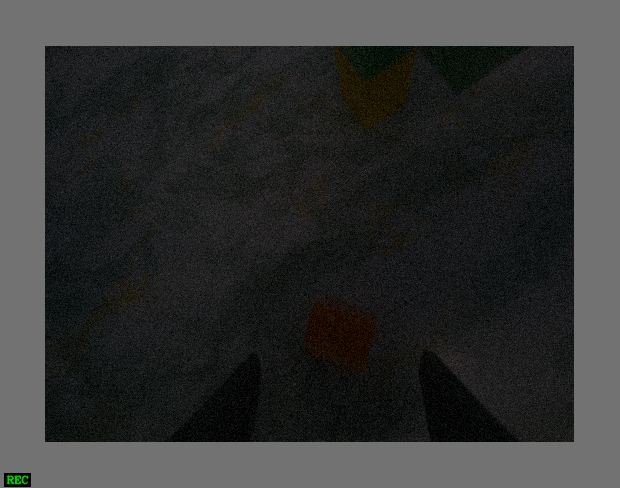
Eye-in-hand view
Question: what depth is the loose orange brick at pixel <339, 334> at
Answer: 4.3 inches

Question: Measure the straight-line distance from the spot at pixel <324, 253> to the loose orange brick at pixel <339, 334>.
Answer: 1.9 inches

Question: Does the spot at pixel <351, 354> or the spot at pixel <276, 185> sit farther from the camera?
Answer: the spot at pixel <276, 185>

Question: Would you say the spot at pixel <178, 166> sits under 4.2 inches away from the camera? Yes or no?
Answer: no

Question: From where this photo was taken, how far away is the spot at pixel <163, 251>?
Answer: 6.7 inches

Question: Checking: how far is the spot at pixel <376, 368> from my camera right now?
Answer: 5.0 inches

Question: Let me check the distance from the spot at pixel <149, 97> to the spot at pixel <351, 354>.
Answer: 9.2 inches

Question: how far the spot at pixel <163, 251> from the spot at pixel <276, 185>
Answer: 3.6 inches

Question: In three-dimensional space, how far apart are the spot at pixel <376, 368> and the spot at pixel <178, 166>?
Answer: 7.5 inches

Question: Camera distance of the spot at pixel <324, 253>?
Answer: 5.6 inches

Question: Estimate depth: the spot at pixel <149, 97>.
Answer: 7.5 inches

